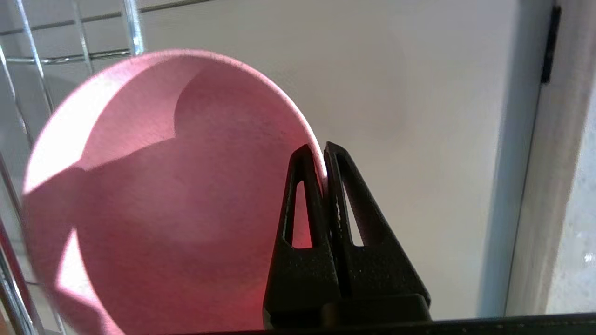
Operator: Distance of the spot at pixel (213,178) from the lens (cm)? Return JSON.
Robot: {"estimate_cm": 17.4}
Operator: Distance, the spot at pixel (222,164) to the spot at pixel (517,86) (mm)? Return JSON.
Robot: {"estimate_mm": 211}
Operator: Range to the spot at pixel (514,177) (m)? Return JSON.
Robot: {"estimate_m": 0.228}
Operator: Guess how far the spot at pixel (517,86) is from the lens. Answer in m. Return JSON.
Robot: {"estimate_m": 0.209}
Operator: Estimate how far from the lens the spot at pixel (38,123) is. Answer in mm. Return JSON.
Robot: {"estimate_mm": 345}
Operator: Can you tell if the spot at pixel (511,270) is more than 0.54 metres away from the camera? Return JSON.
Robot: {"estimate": false}
